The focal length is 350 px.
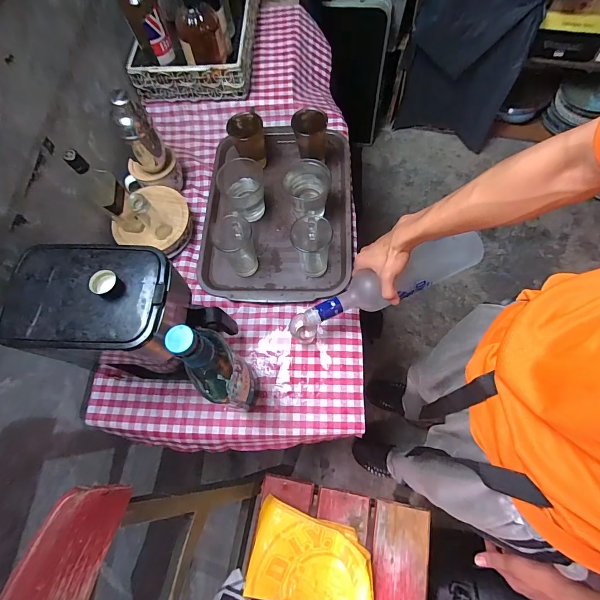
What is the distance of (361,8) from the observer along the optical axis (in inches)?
44.60

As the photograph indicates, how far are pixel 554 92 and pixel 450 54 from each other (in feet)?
1.523

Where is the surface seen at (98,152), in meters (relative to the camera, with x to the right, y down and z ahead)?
(-0.386, -0.282, 0.662)

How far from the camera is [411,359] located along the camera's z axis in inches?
49.83

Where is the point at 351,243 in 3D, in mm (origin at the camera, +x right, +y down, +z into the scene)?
(104, -114, 696)

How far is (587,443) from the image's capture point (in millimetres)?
279

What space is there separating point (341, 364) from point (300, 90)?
658 mm

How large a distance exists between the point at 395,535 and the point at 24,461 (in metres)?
0.687

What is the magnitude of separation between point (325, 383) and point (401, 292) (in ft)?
0.662

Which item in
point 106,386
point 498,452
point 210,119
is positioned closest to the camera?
point 498,452

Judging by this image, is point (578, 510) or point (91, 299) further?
point (91, 299)

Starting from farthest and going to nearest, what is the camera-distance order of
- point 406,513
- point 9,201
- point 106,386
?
1. point 406,513
2. point 106,386
3. point 9,201

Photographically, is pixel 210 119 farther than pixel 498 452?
Yes

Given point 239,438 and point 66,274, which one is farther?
point 239,438

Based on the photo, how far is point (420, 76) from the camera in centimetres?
137.6

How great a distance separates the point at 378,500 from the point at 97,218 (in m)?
0.807

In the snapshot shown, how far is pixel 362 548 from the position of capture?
2.249 ft

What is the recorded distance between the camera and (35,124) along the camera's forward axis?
1.749 ft

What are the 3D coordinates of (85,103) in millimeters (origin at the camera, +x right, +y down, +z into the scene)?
(-391, -358, 630)

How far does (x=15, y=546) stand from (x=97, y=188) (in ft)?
1.772

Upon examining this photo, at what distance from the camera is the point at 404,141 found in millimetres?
1611

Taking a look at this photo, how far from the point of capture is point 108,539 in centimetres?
43.2

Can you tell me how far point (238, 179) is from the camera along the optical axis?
0.699 metres
